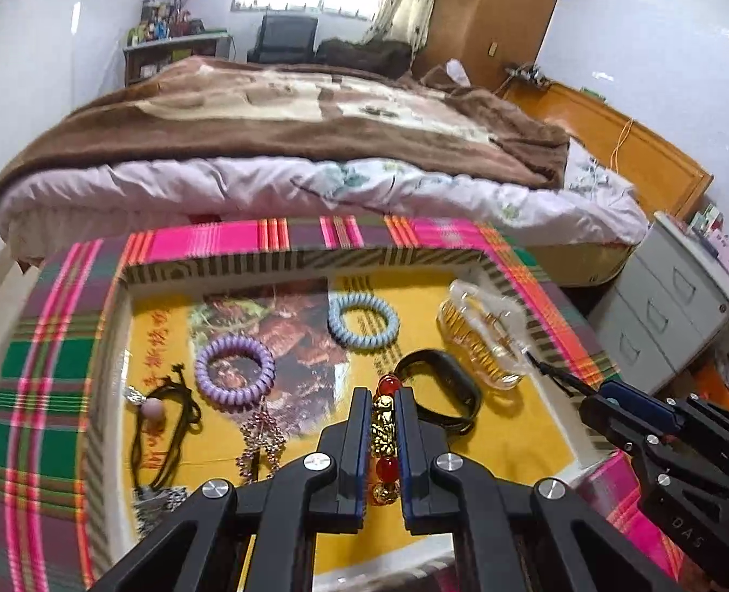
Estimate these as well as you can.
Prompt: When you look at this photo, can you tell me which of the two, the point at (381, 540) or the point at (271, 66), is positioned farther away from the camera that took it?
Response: the point at (271, 66)

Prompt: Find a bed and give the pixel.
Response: (292, 138)

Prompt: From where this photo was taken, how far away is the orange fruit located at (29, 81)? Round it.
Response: I'd need a view that shows the orange fruit, and this one doesn't.

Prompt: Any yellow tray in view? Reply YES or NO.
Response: YES.

